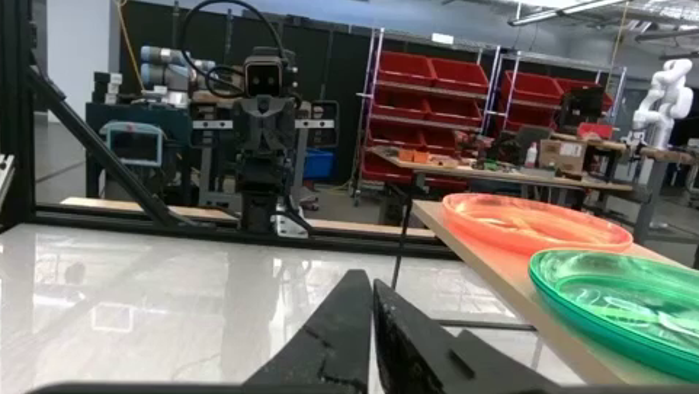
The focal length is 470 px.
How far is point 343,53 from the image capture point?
433.9 cm

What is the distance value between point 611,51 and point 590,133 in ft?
6.978

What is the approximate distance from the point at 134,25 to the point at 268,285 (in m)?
4.364

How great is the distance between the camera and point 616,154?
11.513ft

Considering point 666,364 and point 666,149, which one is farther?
point 666,149

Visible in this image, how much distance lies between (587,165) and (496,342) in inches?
138.76

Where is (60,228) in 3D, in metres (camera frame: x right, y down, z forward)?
(-0.423, 0.047, 0.654)

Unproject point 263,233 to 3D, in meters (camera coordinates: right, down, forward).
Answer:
(-0.136, 0.057, 0.731)

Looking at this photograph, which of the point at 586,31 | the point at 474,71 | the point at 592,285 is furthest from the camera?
the point at 586,31

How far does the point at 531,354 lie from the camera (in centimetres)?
52.7

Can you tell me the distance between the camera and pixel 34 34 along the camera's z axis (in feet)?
2.018

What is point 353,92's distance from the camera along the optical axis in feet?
14.345

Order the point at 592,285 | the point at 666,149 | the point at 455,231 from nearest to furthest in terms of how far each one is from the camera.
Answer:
1. the point at 592,285
2. the point at 455,231
3. the point at 666,149

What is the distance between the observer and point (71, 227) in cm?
66.7

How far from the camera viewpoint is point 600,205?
366.5 cm

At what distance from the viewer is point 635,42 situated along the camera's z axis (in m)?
5.192

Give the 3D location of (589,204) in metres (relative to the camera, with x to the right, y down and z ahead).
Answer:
(1.841, 0.058, 3.753)

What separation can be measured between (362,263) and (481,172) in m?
2.456

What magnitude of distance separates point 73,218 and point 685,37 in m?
6.176

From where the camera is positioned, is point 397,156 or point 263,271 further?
point 397,156

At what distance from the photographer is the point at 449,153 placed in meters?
3.607

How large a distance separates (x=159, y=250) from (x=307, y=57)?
13.075 ft

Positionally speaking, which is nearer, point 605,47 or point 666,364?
point 666,364
